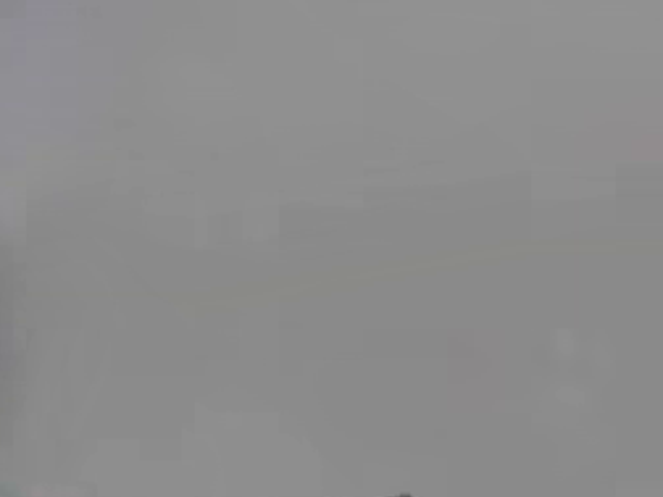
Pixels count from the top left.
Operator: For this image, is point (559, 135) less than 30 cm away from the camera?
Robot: no
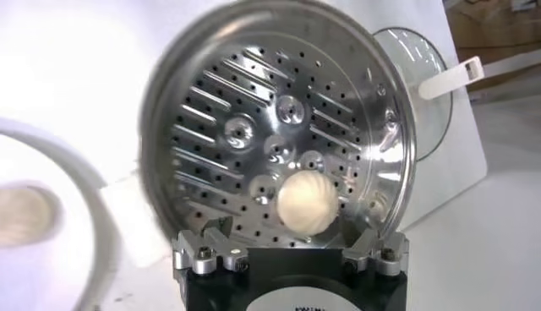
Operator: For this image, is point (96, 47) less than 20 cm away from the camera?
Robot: no
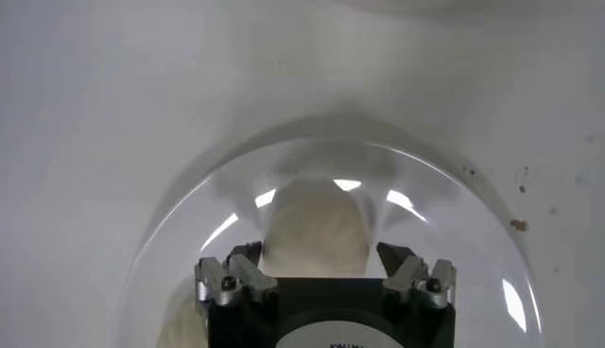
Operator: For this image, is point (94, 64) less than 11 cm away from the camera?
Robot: no
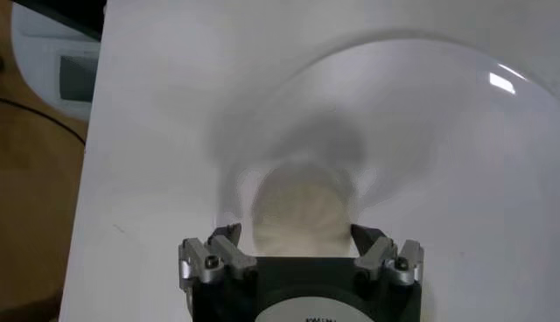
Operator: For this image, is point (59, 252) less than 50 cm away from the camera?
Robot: no
